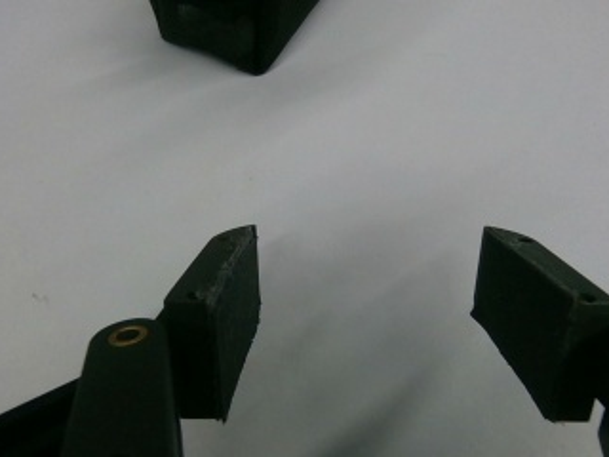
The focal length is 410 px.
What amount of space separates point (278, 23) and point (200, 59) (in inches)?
1.88

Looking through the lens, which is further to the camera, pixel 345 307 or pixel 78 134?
pixel 78 134

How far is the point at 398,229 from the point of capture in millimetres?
143

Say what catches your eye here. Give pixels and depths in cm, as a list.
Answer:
- pouch (233, 29): 16.3 cm

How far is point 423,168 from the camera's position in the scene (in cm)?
15.4

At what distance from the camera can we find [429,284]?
132 mm

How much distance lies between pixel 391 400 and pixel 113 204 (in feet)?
0.386

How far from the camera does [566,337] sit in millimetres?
67

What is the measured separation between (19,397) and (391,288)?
115 mm

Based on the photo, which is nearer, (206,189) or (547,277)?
(547,277)

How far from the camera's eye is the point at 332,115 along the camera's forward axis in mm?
170

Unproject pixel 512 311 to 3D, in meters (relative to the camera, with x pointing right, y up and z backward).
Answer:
(0.043, -0.017, -0.083)

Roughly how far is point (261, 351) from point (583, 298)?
0.291 ft

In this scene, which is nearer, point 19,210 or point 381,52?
point 19,210

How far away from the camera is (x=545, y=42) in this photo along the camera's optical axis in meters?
0.184

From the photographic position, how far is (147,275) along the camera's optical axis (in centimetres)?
14.1

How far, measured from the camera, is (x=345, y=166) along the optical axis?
157 millimetres

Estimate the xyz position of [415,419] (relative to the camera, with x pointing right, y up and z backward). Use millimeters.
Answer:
(31, -54, -114)
